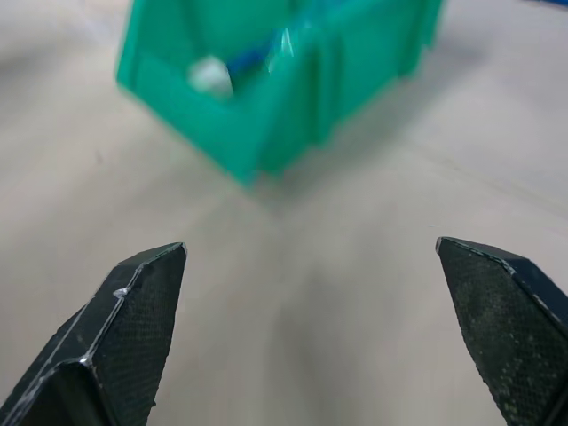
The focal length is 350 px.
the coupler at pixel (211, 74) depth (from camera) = 22.2 cm
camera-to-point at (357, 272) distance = 14.8 cm
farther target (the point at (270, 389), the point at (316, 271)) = the point at (316, 271)
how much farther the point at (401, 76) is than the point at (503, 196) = 6.1 cm
